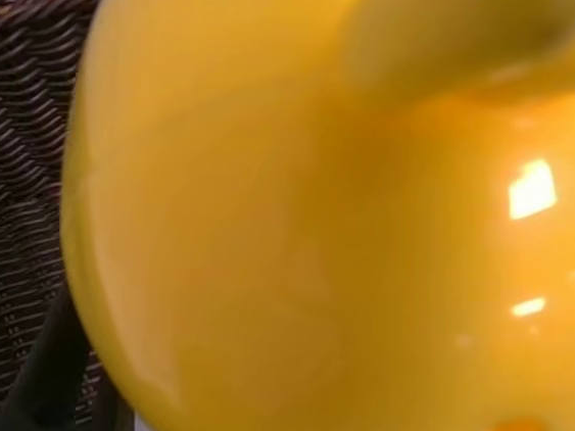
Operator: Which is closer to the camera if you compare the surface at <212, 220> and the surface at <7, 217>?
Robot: surface at <212, 220>
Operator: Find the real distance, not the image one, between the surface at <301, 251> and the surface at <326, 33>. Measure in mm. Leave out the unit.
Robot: 21
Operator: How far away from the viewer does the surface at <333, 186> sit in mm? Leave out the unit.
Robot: 63
